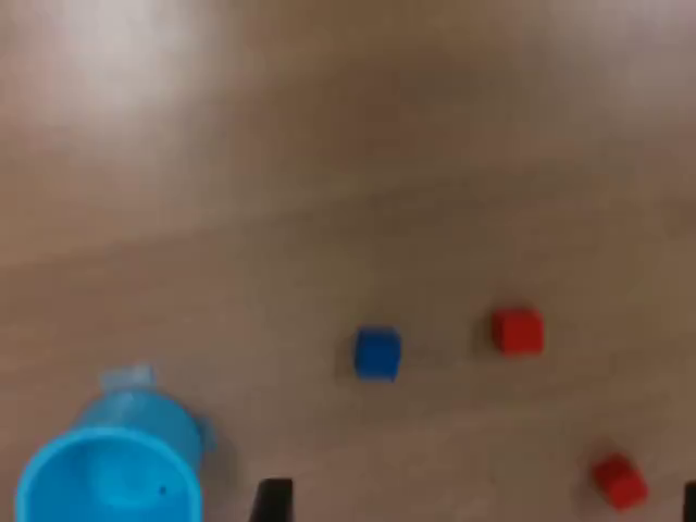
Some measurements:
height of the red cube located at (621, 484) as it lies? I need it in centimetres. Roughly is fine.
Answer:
Roughly 3 cm.
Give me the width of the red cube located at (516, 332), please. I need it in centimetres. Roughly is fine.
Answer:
Roughly 3 cm.
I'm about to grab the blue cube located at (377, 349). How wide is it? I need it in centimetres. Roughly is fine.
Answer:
Roughly 3 cm.
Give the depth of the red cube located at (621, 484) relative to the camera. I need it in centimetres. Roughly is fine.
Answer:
Roughly 45 cm.
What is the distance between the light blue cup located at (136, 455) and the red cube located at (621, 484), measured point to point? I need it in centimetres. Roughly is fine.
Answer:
Roughly 32 cm.
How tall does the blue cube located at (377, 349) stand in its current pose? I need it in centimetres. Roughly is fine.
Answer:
Roughly 3 cm.
